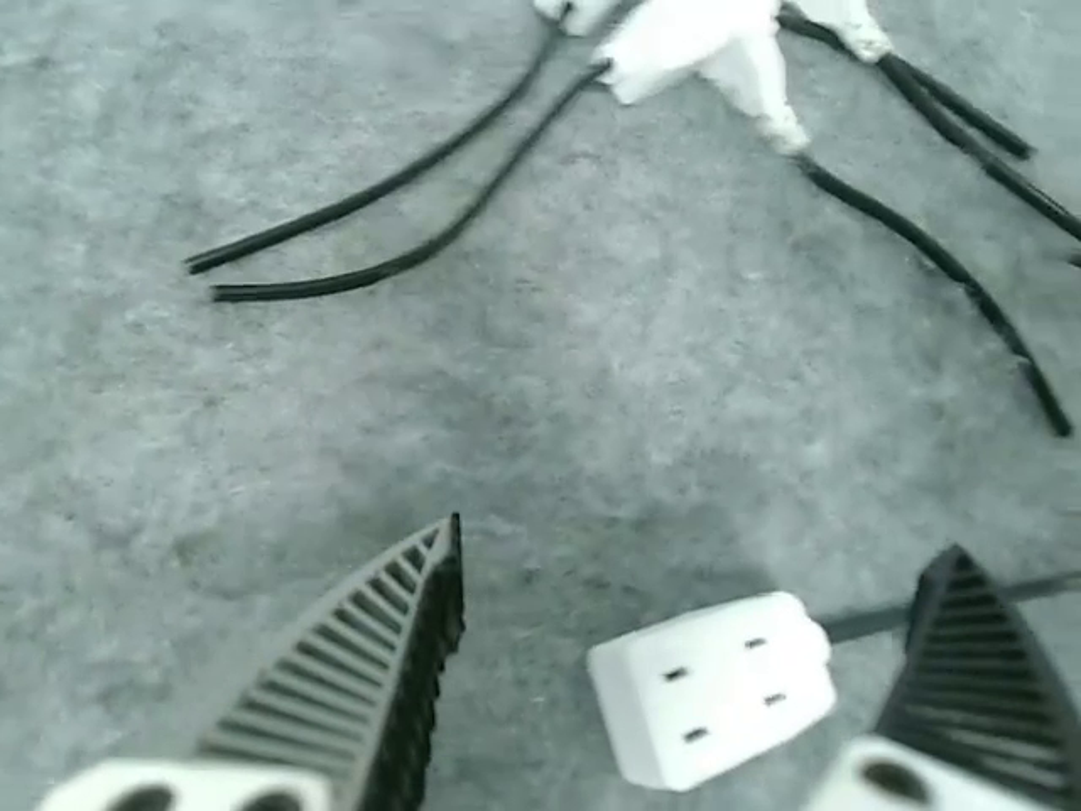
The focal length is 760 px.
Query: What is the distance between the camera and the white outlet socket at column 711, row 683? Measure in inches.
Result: Its depth is about 6.2 inches.
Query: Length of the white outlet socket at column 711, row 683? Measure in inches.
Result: 2.1 inches.
